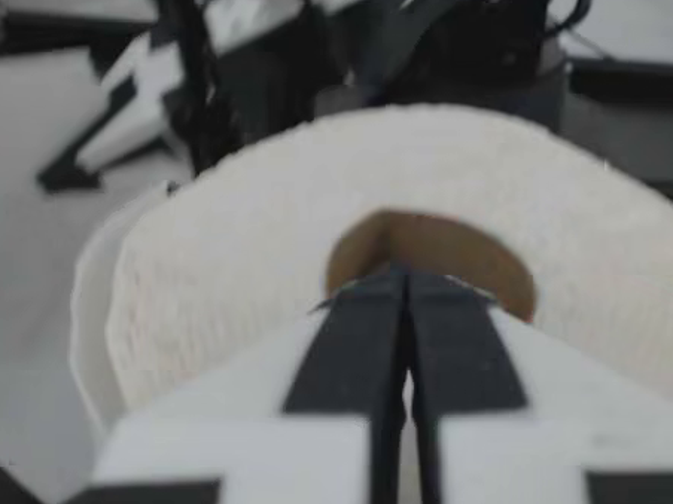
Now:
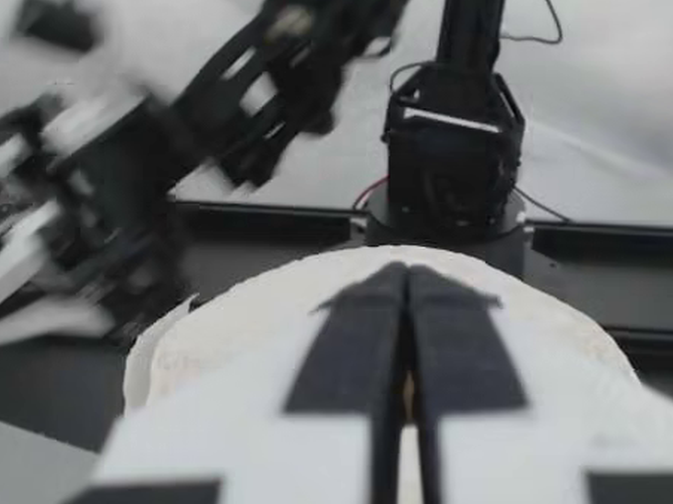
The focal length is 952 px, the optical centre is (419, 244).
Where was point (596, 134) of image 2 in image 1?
out of view
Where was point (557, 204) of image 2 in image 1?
[599, 38]
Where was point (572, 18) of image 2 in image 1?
out of view
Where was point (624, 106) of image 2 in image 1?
out of view
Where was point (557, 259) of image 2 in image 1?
[597, 101]
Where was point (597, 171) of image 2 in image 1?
[645, 2]
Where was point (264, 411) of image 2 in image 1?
on the gripper
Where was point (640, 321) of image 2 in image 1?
out of view
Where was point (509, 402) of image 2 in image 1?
on the gripper
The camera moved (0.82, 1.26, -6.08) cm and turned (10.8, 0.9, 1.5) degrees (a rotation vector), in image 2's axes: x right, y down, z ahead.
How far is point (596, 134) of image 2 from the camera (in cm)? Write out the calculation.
In image 1: out of view, so can't triangulate
Depth ≈ 88.4 cm
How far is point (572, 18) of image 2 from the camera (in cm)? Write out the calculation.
In image 1: out of view, so can't triangulate
Depth ≈ 83.0 cm
